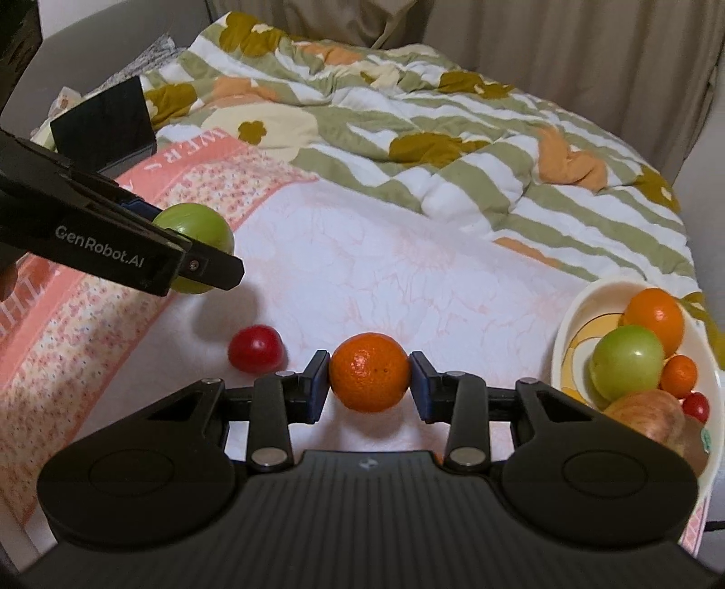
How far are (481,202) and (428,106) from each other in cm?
40.7

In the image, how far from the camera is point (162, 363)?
0.196m

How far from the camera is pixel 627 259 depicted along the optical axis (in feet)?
1.656

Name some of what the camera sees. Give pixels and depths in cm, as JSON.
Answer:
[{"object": "bowl", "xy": [567, 335], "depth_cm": 18.6}, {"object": "mandarin", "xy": [369, 373], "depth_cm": 12.4}]

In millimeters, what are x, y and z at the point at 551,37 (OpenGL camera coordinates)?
(646, 845, -820)

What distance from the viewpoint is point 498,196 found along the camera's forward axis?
553mm

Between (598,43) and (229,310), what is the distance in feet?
4.354

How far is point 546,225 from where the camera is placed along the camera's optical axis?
566 mm

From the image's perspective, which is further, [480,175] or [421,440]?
[480,175]

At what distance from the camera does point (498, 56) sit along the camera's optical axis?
3.256 ft

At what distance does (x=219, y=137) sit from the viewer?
1.245ft

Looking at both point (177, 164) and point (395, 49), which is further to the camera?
point (395, 49)

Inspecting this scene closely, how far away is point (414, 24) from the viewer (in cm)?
99.4

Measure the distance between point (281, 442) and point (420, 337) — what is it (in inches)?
6.43

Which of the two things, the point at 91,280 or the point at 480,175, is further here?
the point at 480,175

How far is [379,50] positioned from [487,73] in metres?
0.424

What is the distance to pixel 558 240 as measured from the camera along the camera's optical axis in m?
0.537

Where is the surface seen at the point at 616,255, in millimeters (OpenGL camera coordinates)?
(469, 45, -509)
